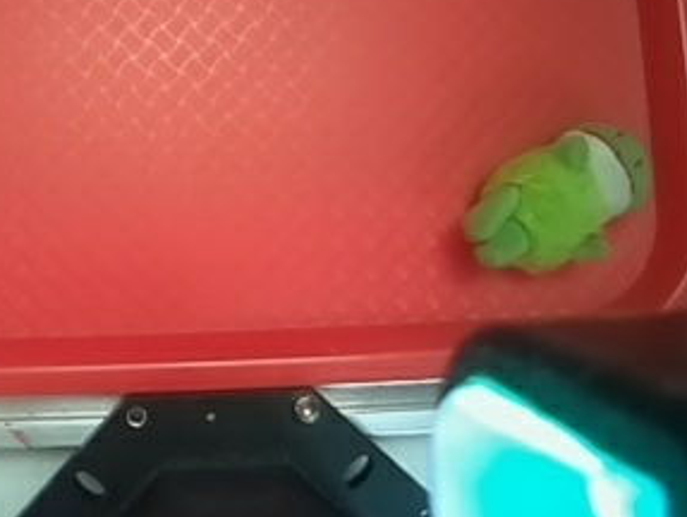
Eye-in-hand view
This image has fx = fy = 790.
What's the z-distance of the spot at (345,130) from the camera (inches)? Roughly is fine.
11
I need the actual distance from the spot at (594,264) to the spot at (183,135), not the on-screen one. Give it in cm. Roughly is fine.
16
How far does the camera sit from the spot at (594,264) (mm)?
316
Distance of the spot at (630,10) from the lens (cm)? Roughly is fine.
32
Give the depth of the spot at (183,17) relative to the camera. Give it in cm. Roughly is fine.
27
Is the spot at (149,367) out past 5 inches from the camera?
yes
